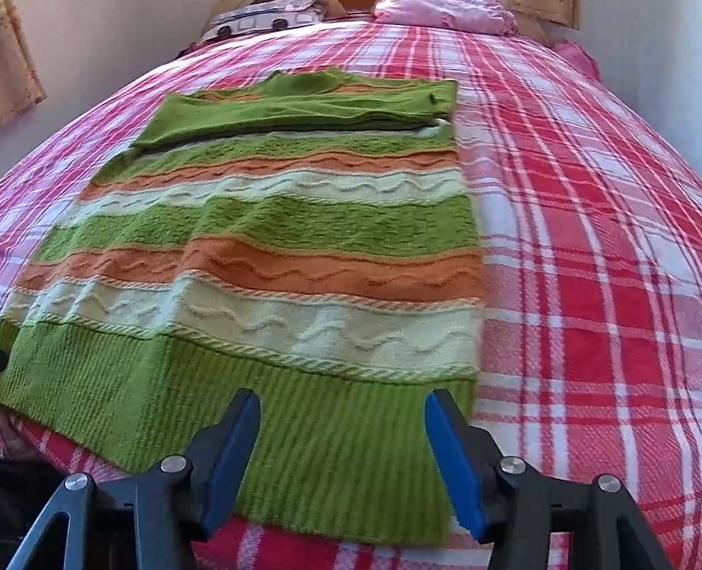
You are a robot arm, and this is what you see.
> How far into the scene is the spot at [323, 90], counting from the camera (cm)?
45.6 cm
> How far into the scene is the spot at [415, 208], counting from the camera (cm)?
23.1 cm
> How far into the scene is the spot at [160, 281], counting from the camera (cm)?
20.8 cm
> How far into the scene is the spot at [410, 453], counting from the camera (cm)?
13.1 cm
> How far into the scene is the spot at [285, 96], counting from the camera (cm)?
45.5 cm
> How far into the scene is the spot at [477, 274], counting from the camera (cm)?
18.9 cm
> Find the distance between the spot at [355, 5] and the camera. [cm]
141.7 cm
